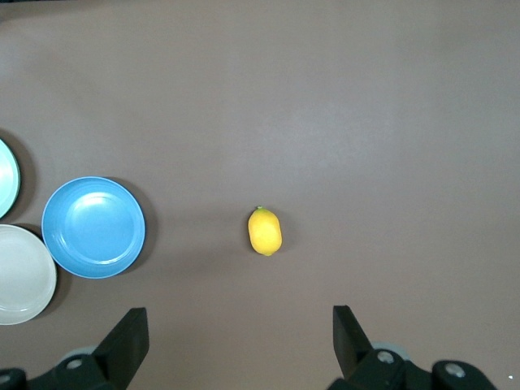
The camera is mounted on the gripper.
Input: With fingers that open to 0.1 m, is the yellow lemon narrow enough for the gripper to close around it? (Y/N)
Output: Y
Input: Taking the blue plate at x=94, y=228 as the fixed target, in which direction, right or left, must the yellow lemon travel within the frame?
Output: Left
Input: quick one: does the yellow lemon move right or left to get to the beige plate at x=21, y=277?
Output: Left
